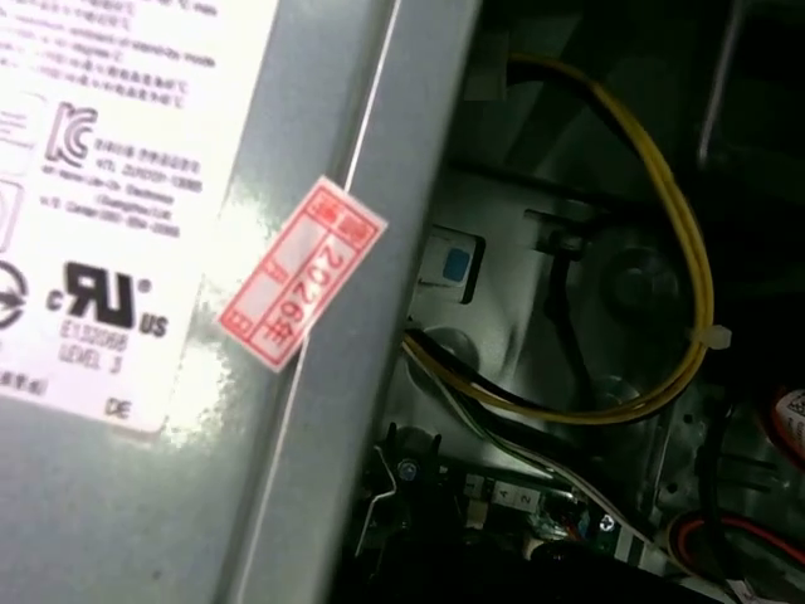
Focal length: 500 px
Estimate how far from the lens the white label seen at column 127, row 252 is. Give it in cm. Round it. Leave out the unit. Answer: 4
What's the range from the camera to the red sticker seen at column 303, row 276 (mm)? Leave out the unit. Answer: 40
